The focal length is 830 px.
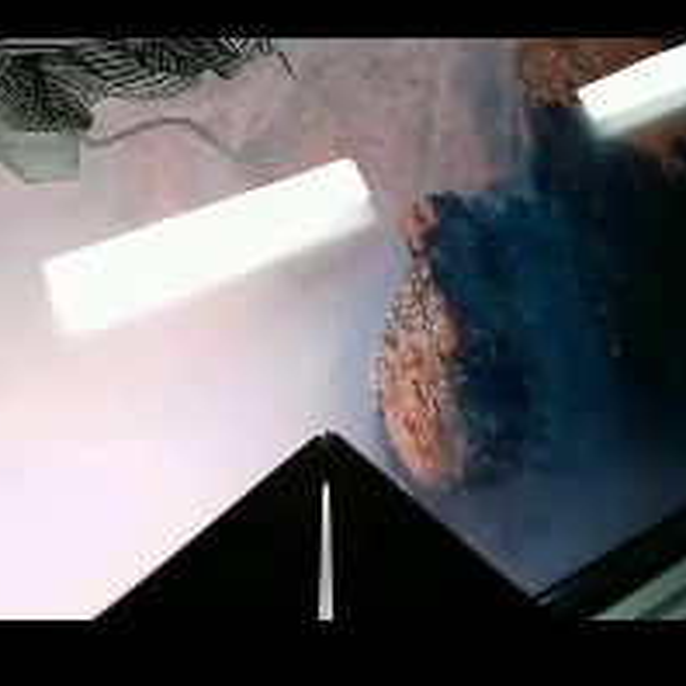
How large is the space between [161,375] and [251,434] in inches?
2.40

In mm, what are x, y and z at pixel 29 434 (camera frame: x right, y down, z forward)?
(-169, 50, 443)

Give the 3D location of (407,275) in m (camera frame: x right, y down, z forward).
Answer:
(0.040, -0.042, 0.523)

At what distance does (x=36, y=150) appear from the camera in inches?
19.13

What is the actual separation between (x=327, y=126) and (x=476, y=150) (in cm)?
10.1

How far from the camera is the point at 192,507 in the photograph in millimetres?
452

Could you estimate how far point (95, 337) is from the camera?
46.4 centimetres

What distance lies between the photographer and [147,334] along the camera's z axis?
0.472m

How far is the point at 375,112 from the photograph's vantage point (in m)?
0.549

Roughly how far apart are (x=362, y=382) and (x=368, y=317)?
4.2 centimetres

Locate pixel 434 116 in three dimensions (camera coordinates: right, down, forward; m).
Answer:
(0.061, -0.151, 0.558)

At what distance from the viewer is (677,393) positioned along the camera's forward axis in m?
0.543

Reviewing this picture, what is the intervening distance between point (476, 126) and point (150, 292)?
24.7cm

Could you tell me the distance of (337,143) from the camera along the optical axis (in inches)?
21.10

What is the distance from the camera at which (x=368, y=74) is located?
55.5 cm

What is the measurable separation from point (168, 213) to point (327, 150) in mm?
112

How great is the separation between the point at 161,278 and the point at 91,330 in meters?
0.050

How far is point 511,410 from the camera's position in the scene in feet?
1.677
